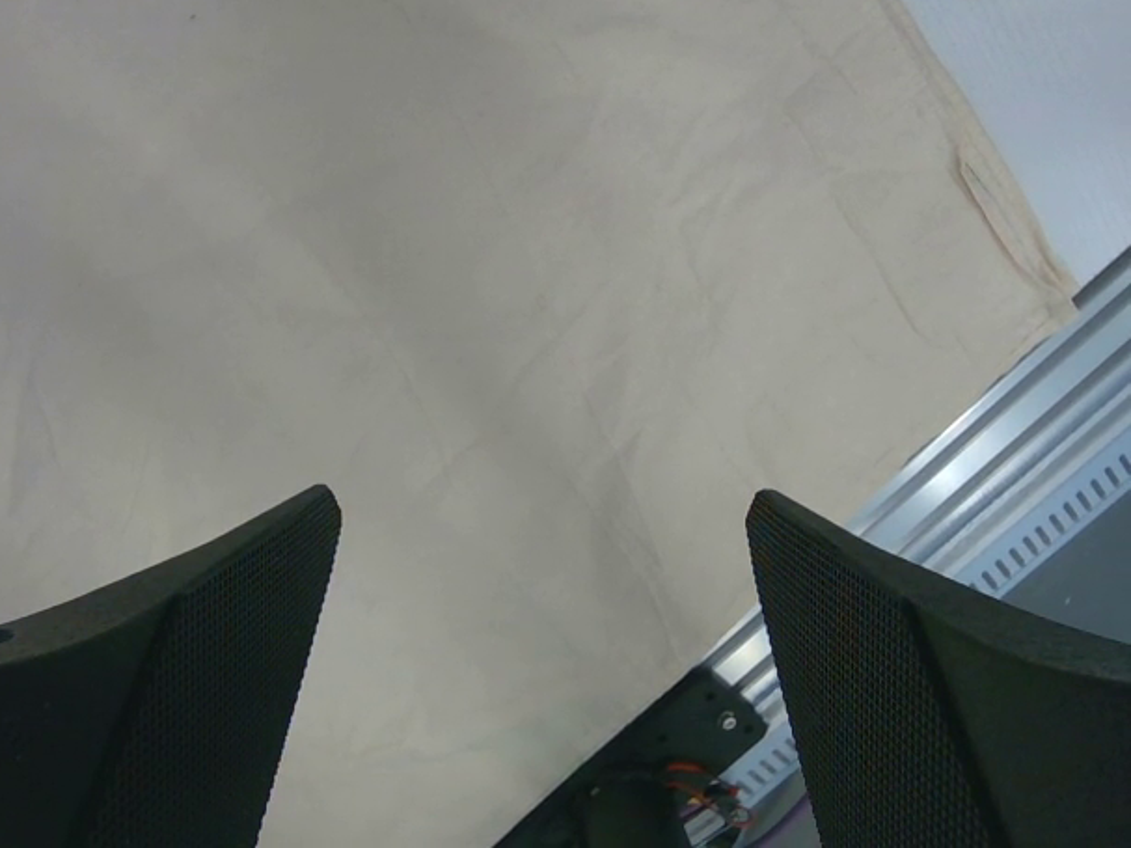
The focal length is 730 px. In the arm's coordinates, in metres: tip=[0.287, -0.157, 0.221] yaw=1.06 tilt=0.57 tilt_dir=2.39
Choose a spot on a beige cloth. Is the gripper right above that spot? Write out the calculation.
Beige cloth: at (548, 252)
Where the gripper would land: (479, 316)
Gap right in the image ≈ 0.033 m
Gap up in the image ≈ 0.029 m
Image right, in the arm's axes = (cos(yaw), sin(yaw)) = (cos(1.06), sin(1.06)) = (0.489, 0.872)
Image up, in the arm's axes = (-sin(yaw), cos(yaw)) = (-0.872, 0.489)
Move = gap right · image right + gap up · image up = 0.033 · (0.489, 0.872) + 0.029 · (-0.872, 0.489) = (-0.009, 0.043) m
Goal = tip + move = (0.287, -0.157) + (-0.009, 0.043) = (0.278, -0.114) m
Length of the move = √((-0.009)² + 0.043²) = 0.044 m
Lined up (within 0.02 m)? 0.044 ≥ 0.02, so no
